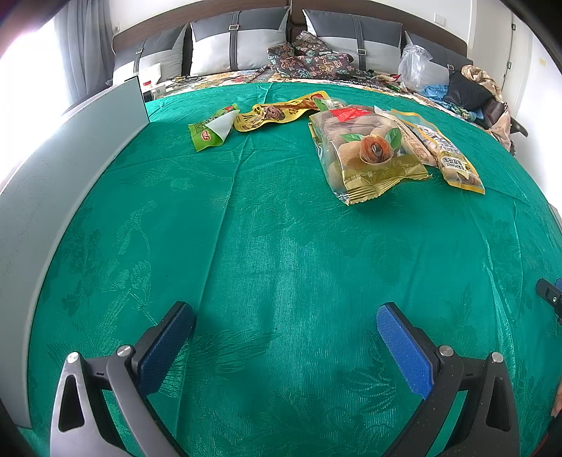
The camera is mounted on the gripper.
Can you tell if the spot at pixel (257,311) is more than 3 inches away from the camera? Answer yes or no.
yes
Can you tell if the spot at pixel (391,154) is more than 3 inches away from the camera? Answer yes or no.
yes
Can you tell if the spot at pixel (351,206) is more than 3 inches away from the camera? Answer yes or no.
yes
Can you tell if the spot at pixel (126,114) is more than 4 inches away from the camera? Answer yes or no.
yes
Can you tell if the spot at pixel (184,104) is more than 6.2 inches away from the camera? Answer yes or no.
yes
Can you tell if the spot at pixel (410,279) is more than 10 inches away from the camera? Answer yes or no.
no
